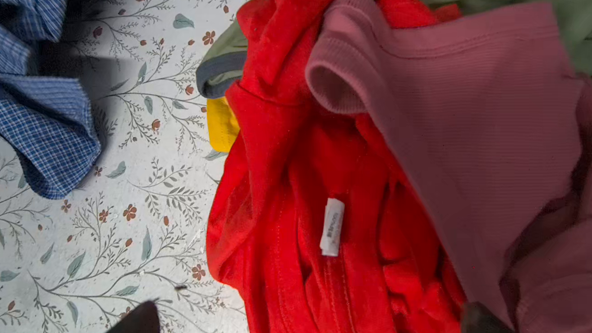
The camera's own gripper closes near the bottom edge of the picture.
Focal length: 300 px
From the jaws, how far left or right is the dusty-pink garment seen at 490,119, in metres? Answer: Right 0.091 m
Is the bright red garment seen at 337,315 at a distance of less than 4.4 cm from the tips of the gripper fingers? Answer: Nope
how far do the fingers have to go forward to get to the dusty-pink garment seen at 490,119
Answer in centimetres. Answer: About 7.9 cm
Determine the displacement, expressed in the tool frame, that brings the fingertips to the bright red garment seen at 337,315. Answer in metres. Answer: Right 0.014 m, down 0.053 m, forward 0.040 m
